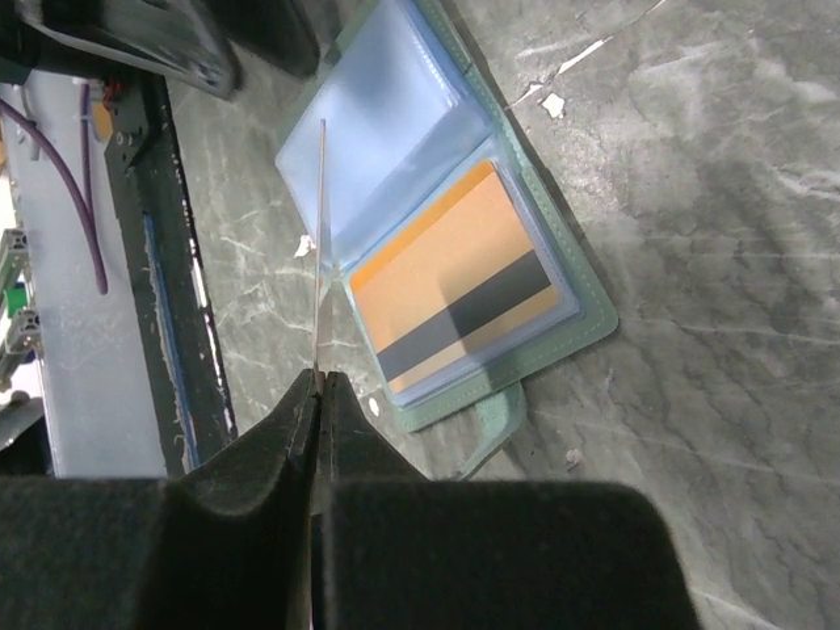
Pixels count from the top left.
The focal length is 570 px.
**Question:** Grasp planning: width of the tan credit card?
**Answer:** About 5.5 centimetres.

